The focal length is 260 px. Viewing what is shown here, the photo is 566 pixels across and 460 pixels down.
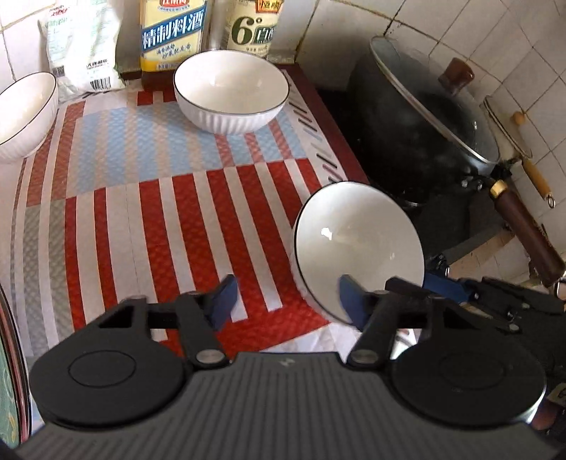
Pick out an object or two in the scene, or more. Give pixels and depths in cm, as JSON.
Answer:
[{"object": "striped mat", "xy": [159, 212], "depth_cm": 21.3}]

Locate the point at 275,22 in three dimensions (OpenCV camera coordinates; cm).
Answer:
(-1.1, -23.3, 25.0)

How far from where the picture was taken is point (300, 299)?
0.217 m

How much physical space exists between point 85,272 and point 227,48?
0.286 metres

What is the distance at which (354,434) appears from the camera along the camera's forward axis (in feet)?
0.121

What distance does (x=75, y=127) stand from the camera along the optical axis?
0.219 meters

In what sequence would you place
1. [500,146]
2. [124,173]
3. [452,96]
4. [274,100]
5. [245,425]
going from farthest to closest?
[500,146] > [452,96] > [274,100] > [124,173] > [245,425]

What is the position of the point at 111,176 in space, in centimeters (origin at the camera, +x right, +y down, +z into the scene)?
(-16.5, -4.1, 21.2)

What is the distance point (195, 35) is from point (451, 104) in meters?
0.320

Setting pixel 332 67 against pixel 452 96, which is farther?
pixel 332 67

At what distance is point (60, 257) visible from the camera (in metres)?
0.165

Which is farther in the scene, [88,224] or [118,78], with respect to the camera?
[118,78]

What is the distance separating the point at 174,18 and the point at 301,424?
1.034ft

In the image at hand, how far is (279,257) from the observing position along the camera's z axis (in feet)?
0.751

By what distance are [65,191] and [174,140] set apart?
0.128m

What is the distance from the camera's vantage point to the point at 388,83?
253 mm

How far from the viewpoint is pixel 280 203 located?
25.4 cm

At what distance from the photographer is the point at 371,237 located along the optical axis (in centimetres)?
20.3
